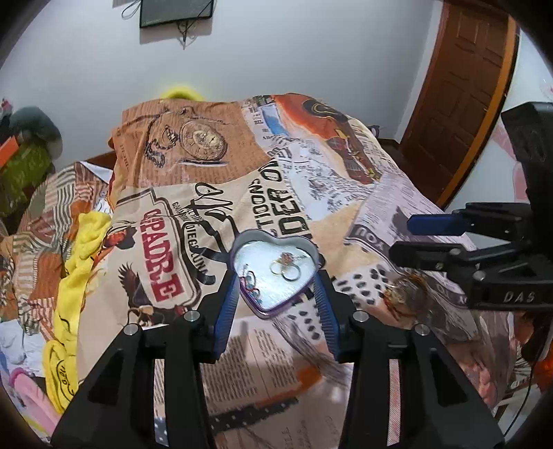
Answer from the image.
From where this photo was taken, how far away is the point at (355, 164)?
A) 99 mm
B) 289 mm
C) 494 mm
D) 169 mm
C
Estimate depth: the point at (206, 78).
A) 528 mm
B) 998 mm
B
Which is farther out, the point at (290, 81) or the point at (345, 237)?
A) the point at (290, 81)
B) the point at (345, 237)
A
Which one is more distant from the lens: the point at (279, 58) or the point at (376, 231)?
A) the point at (279, 58)
B) the point at (376, 231)
A
Could you estimate how far the point at (403, 212) is from the camera?
A) 568 mm
B) 326 mm
C) 989 mm
B
